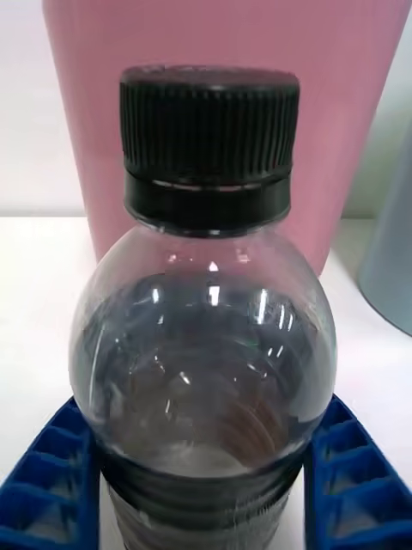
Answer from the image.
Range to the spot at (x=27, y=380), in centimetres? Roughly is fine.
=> 22 centimetres.
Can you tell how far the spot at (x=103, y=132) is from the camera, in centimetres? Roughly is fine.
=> Around 13 centimetres.
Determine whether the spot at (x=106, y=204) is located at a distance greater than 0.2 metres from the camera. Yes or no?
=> no
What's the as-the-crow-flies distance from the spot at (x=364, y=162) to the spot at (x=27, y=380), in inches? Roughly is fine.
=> Just about 15 inches.
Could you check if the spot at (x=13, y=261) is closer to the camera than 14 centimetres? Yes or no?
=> no
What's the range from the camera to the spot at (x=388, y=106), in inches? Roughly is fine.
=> It's about 13 inches away.
